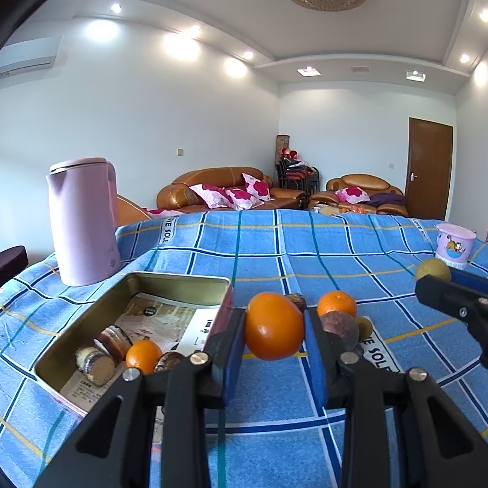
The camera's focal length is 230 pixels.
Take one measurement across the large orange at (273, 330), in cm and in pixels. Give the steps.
Actual size ≈ 3.6 cm
Opposite edges: (273, 360), (275, 292)
Size in pixels = √((275 - 273)² + (360 - 292)²) = 68 px
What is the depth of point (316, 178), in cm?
408.7
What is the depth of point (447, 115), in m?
2.701
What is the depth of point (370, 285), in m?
0.341
